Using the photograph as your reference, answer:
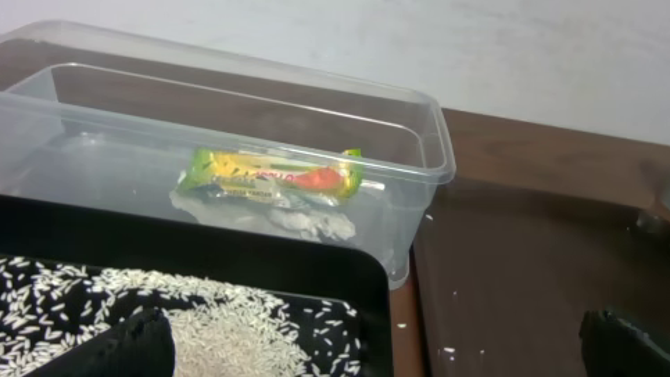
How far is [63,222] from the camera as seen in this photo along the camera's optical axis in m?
0.293

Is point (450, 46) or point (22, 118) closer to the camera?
point (22, 118)

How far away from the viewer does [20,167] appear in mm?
305

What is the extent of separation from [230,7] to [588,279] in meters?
0.487

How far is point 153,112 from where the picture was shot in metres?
0.401

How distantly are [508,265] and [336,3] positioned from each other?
36.9 centimetres

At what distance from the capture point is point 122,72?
38.3 cm

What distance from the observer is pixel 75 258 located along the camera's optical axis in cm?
30.4

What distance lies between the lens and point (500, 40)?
0.570 meters

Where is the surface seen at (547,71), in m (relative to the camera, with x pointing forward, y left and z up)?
(0.594, -0.294, 0.162)

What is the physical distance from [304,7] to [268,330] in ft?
1.334

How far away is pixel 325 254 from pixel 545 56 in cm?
46.7

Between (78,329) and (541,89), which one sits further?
(541,89)

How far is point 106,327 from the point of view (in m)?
0.270

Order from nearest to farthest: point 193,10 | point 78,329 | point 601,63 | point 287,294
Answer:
point 78,329 → point 287,294 → point 193,10 → point 601,63

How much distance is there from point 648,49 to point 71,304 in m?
0.708

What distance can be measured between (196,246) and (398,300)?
14.3 cm

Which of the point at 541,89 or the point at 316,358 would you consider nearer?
the point at 316,358

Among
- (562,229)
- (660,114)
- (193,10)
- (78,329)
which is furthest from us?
(660,114)

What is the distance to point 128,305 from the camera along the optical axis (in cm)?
28.4

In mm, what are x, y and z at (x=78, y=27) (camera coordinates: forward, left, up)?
(369, 202, 128)

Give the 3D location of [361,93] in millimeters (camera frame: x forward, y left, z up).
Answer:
(375, -23, 80)

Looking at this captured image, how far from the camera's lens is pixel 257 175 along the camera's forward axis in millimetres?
295
